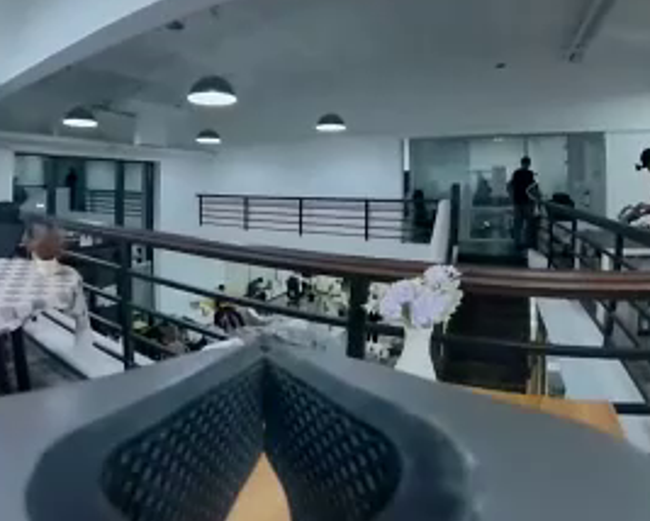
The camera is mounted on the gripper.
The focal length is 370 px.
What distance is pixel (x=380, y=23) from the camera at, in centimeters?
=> 402.9 cm
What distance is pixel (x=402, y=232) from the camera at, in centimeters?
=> 664.9 cm
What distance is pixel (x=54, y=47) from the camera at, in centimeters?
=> 182.2 cm
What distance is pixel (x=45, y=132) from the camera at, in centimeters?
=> 445.6 cm
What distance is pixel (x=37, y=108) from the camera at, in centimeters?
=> 422.7 cm
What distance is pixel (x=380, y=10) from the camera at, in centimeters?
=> 372.5 cm
